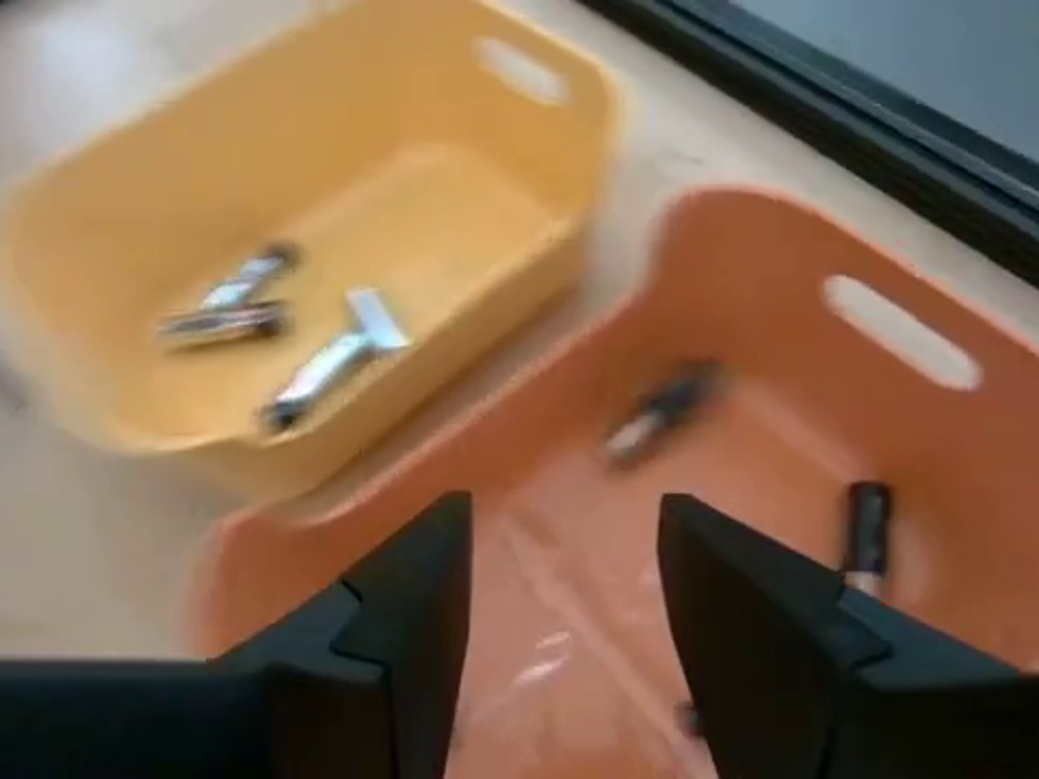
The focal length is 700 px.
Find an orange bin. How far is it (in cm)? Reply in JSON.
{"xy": [890, 436], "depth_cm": 21.8}
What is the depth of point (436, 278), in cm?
29.6
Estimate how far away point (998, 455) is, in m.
0.186
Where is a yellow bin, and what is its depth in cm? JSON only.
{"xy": [330, 241], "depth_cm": 31.2}
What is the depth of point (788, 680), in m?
0.067
